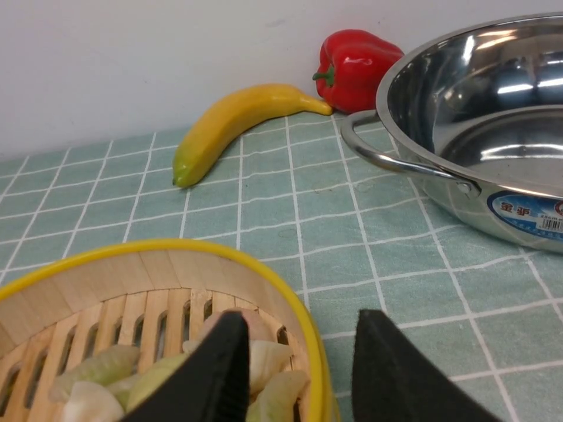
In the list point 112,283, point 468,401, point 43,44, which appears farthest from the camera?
point 43,44

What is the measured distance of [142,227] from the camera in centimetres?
41.7

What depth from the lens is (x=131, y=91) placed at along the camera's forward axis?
1.737 feet

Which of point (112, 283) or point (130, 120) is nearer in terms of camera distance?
point (112, 283)

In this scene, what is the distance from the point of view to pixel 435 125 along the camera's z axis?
43.1 centimetres

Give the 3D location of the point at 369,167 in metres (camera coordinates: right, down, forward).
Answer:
(0.071, -0.035, 0.428)

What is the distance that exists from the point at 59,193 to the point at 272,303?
28.1 centimetres

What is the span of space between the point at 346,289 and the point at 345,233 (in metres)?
0.054

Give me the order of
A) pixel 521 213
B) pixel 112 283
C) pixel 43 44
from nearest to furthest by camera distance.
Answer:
pixel 521 213, pixel 112 283, pixel 43 44

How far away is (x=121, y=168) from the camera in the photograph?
1.644ft

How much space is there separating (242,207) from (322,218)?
2.70 inches

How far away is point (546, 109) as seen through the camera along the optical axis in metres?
0.432

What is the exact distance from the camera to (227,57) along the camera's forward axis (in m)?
0.517

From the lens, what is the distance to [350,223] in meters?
0.375

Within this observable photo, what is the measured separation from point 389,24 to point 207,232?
27.7 cm

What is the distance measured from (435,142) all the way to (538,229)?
0.485 ft

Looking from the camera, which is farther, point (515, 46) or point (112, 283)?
point (515, 46)

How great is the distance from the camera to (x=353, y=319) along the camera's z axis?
11.98 inches

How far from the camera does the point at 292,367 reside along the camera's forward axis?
26.5cm

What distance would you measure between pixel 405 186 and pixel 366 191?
0.029 meters

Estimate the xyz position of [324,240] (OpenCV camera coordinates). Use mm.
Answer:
(30, 21, 365)

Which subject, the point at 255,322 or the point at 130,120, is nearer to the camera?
the point at 255,322

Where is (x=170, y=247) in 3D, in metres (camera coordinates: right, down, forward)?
(-0.067, 0.022, 0.319)
